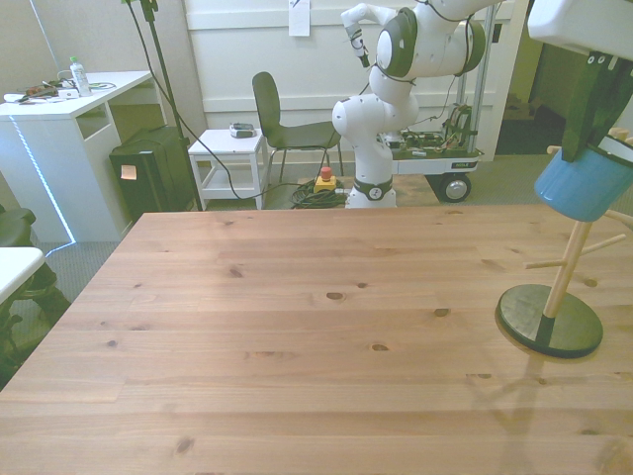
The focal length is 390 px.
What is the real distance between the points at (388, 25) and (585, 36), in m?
0.461
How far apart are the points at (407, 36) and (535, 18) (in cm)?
39.6
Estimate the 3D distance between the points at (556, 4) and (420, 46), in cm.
42.0
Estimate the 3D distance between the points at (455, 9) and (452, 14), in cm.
2.0
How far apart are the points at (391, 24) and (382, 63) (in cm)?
7.1
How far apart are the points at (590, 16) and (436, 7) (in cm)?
39.8
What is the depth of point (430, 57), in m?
0.739
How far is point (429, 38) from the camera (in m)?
0.721
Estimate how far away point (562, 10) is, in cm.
33.5
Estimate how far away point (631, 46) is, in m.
0.359
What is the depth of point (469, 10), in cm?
64.8
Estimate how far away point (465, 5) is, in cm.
63.4
